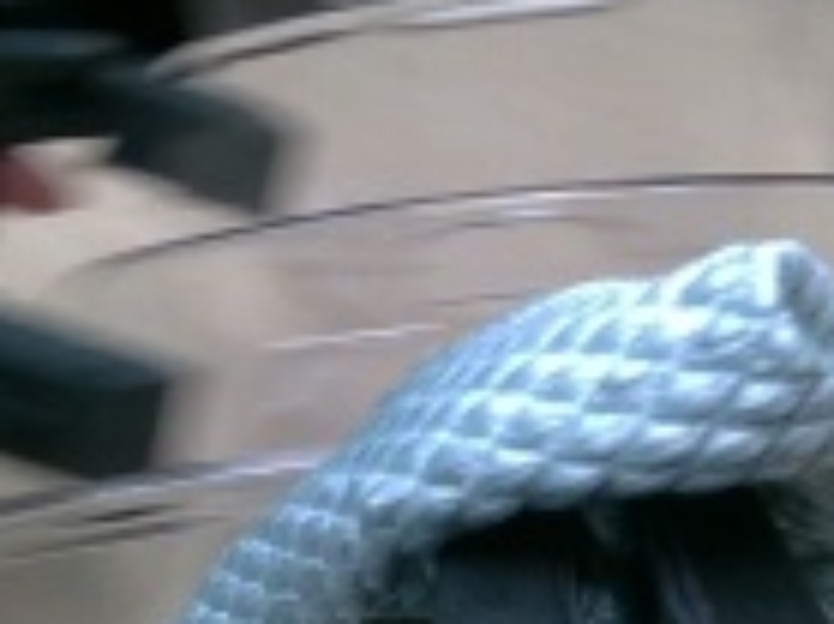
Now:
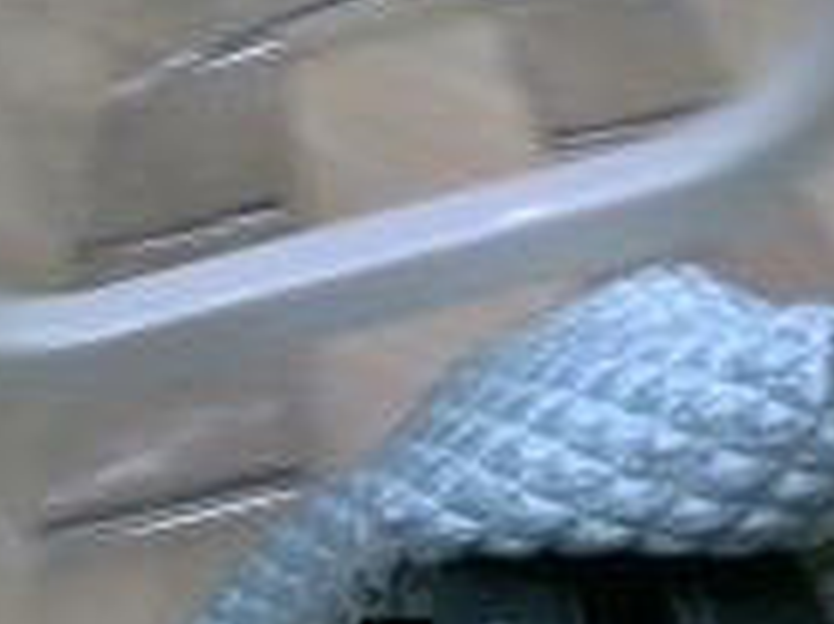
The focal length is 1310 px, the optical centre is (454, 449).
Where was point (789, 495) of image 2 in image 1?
moved
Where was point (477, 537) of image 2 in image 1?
moved
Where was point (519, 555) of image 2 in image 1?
moved
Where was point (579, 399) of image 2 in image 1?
moved
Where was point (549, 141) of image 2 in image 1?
hidden
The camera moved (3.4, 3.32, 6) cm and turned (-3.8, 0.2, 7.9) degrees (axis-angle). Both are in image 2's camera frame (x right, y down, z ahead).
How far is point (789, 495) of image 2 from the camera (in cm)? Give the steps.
Same point in image 1: it moved, so can't triangulate
Depth by eye ≈ 8.5 cm
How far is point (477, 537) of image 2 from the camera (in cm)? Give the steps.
Same point in image 1: it moved, so can't triangulate
Depth by eye ≈ 8.8 cm
